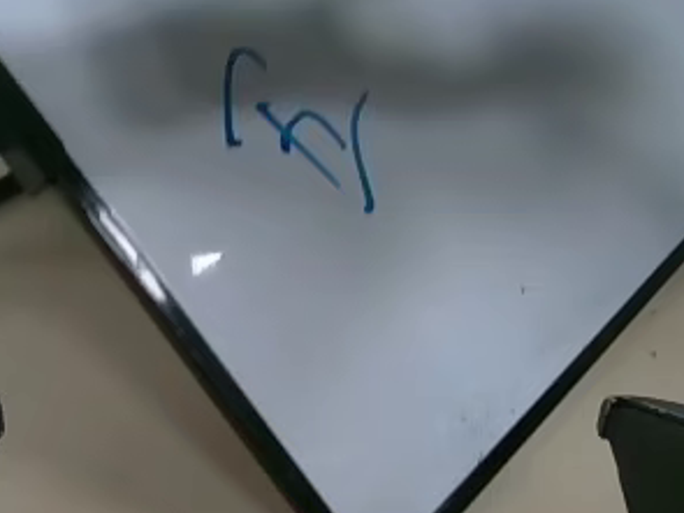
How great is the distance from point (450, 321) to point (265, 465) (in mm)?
57

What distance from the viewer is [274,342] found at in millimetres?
176

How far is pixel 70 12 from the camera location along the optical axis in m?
0.178

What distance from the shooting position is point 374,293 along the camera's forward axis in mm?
193

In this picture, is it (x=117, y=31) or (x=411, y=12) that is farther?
(x=411, y=12)

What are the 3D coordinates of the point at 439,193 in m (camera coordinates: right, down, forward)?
(0.022, -0.014, 0.215)

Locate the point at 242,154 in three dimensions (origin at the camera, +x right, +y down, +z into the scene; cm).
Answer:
(-2.0, -2.1, 18.8)

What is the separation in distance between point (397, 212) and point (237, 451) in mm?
63

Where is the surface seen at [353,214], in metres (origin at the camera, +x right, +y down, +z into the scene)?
(0.002, -0.009, 0.198)

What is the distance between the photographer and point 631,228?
24.7 centimetres

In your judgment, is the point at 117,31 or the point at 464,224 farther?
the point at 464,224

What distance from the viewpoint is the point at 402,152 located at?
21.3 centimetres

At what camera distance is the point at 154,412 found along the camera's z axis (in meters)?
0.201

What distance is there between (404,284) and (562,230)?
0.053m

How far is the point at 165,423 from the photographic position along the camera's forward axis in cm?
19.9

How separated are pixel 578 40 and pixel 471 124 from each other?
55 mm

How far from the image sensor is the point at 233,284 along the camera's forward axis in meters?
0.176

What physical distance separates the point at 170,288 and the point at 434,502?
67 millimetres

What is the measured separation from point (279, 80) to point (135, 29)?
0.108 feet

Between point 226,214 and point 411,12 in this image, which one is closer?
point 226,214

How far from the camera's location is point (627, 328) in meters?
0.236
